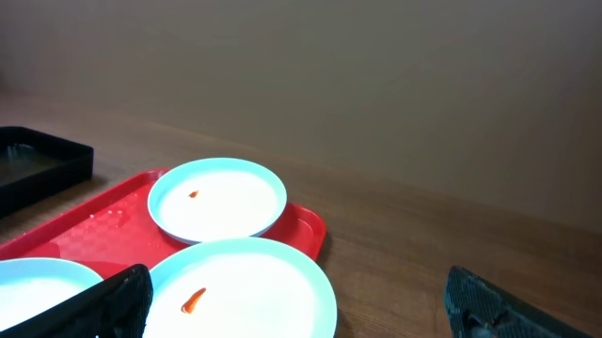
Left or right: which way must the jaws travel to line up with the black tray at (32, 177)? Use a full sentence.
Horizontally, the black tray at (32, 177) is offset from the gripper to the left.
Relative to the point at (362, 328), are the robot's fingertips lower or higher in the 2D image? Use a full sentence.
In the 2D image, the robot's fingertips appear higher than the point at (362, 328).
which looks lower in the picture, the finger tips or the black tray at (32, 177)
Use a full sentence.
In the picture, the finger tips appear lower than the black tray at (32, 177).
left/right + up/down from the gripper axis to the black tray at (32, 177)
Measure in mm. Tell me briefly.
Move the gripper 336 mm left and 98 mm down.
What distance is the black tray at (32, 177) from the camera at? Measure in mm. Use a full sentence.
In this image, the depth of the black tray at (32, 177) is roughly 379 mm.
